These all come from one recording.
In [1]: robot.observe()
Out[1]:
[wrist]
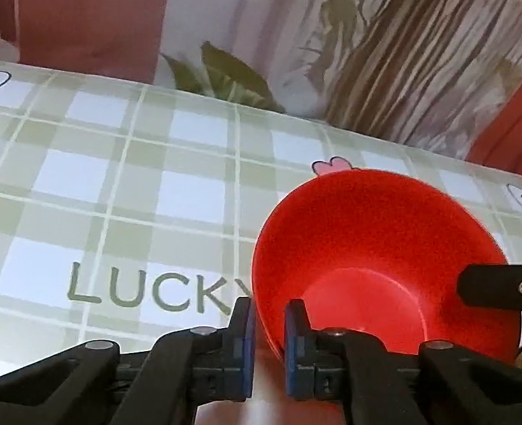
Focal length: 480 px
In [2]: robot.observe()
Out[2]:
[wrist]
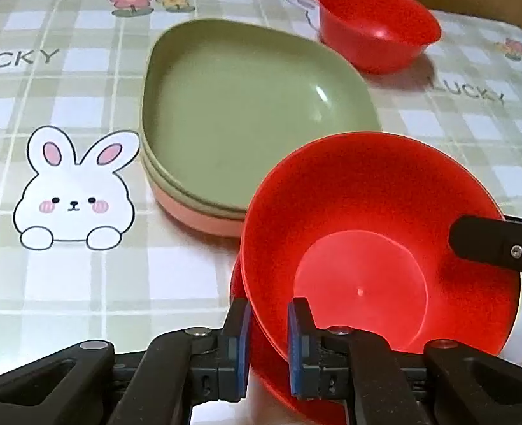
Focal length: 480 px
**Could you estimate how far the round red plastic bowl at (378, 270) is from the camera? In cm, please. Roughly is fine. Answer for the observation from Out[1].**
22cm.

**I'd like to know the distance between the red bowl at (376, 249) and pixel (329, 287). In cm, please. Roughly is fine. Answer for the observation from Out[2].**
3cm.

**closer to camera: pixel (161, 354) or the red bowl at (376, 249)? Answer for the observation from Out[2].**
Pixel (161, 354).

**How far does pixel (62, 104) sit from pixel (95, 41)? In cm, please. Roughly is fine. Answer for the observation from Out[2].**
8cm.

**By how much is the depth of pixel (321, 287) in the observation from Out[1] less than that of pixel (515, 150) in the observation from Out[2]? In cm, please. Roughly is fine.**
15cm.

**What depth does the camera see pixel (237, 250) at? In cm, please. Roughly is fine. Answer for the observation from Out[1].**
23cm.

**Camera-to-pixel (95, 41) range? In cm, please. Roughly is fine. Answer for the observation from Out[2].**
34cm.

